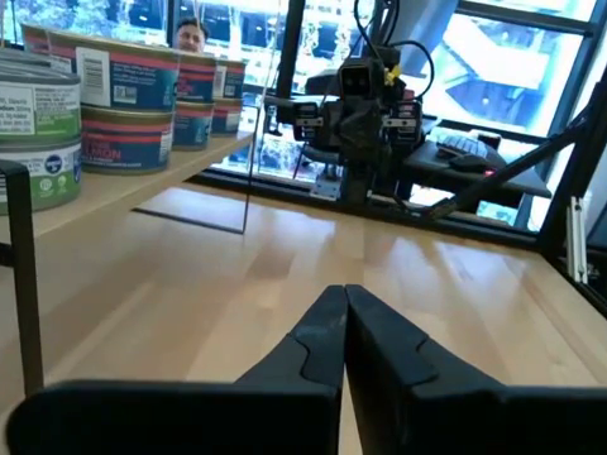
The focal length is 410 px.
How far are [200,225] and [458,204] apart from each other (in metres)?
0.442

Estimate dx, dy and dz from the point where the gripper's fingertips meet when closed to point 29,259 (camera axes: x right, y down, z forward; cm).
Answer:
(-12.6, -0.7, 6.2)

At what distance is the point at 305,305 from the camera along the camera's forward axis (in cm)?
42.7

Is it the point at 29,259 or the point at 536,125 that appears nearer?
the point at 29,259

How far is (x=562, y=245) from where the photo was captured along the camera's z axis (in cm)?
67.6

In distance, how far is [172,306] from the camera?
0.386m

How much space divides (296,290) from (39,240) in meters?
0.298

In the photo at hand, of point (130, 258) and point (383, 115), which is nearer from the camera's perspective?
point (130, 258)

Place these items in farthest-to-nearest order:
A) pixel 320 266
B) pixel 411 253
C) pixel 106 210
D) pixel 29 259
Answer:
pixel 411 253, pixel 320 266, pixel 106 210, pixel 29 259

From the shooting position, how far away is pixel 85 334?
33.1 centimetres

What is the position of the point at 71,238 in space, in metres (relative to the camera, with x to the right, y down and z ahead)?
(-0.118, 0.006, 0.207)

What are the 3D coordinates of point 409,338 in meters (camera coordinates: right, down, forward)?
(0.019, 0.020, 0.073)

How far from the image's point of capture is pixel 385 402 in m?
0.071

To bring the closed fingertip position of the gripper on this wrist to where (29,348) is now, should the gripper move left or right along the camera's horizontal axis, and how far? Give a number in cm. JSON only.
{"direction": "left", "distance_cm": 13.5}

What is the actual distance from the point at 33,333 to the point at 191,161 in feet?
0.650

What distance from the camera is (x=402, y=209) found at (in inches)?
28.74

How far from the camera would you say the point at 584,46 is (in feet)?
8.100

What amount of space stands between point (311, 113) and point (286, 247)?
0.665 ft

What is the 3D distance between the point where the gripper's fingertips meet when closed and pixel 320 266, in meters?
0.410

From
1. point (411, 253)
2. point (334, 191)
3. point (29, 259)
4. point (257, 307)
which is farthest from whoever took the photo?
point (334, 191)

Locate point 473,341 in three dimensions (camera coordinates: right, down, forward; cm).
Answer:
(17.5, 11.8, 41.7)

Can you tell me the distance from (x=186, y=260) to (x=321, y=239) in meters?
0.205

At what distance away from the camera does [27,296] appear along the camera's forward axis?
17.5cm

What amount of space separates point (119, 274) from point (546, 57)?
2852 millimetres

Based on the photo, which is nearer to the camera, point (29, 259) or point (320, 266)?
point (29, 259)

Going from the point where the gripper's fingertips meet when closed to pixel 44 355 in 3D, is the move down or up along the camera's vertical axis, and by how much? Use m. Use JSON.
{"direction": "down", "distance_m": 0.075}

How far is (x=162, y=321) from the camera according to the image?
36.3 centimetres
